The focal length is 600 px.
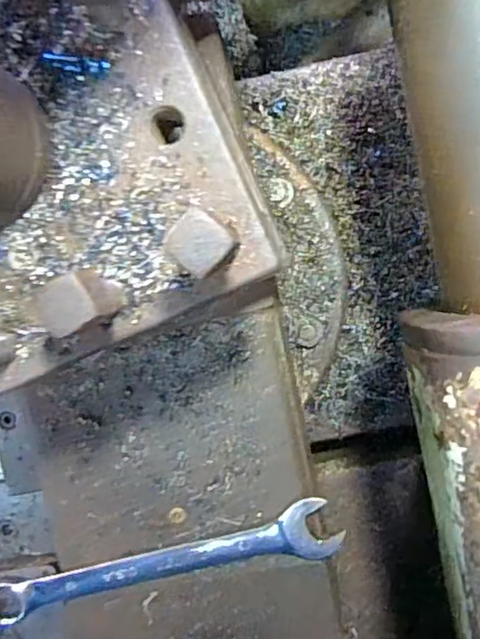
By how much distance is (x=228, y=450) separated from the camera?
30.0cm

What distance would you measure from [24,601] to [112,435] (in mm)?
97

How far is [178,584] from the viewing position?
12.08 inches

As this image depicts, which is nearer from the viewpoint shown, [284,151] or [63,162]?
[63,162]

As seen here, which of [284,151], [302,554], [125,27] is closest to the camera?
[125,27]

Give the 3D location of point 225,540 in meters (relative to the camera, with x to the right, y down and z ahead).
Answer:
(-0.007, 0.111, 0.304)

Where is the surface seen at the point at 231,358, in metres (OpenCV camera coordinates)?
(-0.004, 0.019, 0.296)

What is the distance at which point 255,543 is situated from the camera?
0.984 feet

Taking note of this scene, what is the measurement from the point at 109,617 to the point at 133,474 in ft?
0.251

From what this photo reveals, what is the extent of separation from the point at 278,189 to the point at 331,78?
7.3cm

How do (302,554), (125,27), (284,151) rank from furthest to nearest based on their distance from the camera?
(284,151), (302,554), (125,27)

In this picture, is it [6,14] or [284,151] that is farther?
[284,151]

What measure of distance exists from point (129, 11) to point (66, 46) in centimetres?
2.1

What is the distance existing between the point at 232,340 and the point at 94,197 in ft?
0.428

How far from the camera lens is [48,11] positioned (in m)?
0.174

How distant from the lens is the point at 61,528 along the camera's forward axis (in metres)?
0.316

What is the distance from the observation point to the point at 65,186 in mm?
179

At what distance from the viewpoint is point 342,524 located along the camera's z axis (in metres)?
0.374

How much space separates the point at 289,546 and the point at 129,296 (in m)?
0.174

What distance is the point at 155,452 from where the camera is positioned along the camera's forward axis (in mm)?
306

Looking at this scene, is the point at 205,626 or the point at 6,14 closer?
the point at 6,14

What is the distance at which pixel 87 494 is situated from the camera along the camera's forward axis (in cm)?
31.1

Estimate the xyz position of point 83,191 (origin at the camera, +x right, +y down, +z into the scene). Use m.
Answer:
(-0.046, -0.037, 0.179)
